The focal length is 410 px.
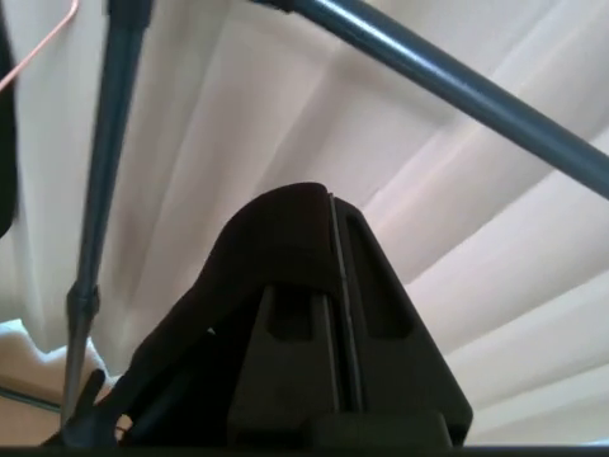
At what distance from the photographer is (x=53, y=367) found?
44.15 inches

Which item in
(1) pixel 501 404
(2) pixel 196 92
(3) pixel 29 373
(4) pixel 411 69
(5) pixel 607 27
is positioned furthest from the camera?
(3) pixel 29 373

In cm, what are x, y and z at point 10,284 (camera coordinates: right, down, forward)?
(-70.8, 13.6, 97.1)

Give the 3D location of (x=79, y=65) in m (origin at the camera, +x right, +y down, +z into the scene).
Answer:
(-0.273, -0.198, 0.492)

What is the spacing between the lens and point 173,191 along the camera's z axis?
0.591m

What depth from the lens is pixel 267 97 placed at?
1.668 feet

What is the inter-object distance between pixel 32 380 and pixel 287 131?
3.377 feet

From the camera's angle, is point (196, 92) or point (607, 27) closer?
point (607, 27)

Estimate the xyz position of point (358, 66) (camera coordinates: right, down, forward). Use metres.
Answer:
(0.060, -0.180, 0.463)

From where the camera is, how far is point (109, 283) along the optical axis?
879mm

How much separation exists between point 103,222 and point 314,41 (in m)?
0.292

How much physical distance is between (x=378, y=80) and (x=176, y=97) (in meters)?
0.239

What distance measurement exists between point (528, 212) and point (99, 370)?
1144 millimetres

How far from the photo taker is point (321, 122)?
1.728 feet

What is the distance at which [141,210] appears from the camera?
0.672m

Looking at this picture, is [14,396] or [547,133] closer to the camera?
[547,133]

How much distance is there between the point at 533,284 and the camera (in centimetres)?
63.4

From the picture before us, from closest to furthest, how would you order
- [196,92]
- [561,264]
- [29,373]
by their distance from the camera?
1. [196,92]
2. [561,264]
3. [29,373]

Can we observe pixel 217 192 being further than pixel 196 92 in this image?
Yes

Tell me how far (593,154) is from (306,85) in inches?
13.17

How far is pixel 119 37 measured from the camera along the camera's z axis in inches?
8.55

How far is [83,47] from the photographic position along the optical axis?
475mm

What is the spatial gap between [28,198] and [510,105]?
68.4 cm
